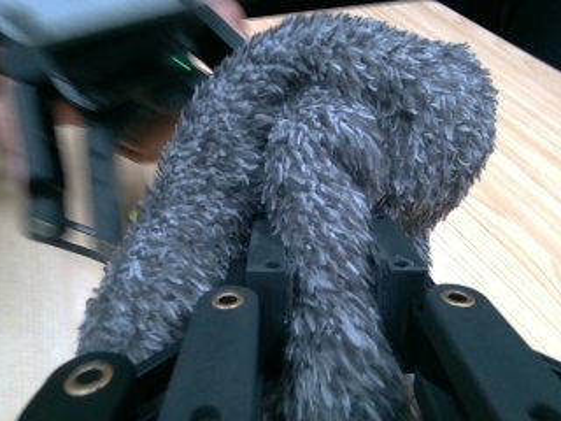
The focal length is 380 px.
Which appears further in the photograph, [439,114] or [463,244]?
[463,244]

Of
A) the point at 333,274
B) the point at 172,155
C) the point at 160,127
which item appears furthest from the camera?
the point at 160,127

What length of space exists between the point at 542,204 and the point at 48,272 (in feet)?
1.156

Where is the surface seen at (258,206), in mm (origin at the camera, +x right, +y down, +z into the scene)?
(-5, -1, 90)

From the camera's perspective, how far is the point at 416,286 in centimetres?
7.2

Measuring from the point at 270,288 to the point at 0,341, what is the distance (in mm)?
202

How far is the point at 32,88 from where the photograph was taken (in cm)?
12.6

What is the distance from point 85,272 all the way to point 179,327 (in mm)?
179

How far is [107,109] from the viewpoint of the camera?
0.135 meters

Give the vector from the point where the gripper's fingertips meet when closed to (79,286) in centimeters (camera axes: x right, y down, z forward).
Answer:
(-12.9, 3.8, 11.3)

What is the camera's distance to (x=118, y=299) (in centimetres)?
8.4

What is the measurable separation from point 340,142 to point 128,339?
0.062 meters

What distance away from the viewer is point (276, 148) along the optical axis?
0.284 feet

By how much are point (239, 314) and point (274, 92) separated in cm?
5.3

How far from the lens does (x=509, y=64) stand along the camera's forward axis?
1.457 ft

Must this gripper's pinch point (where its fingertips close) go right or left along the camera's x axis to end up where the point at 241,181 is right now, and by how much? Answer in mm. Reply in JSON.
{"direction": "left", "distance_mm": 20}

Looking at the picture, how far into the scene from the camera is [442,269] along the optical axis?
24.7 centimetres

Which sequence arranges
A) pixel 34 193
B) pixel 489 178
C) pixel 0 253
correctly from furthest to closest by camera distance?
pixel 489 178, pixel 0 253, pixel 34 193

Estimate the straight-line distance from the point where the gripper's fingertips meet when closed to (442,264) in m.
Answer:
0.171

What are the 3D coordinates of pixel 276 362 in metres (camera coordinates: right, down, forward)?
(-0.001, 0.029, 0.074)

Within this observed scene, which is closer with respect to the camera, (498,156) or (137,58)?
(137,58)

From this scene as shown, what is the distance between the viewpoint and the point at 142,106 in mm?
141

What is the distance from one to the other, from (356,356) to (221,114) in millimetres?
61

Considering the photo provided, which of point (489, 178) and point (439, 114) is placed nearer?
point (439, 114)

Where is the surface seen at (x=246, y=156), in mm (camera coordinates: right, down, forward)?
(-8, -12, 89)

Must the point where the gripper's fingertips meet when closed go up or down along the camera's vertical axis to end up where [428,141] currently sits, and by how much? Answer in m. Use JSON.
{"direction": "up", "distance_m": 0.022}

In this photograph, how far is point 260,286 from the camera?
0.072 meters
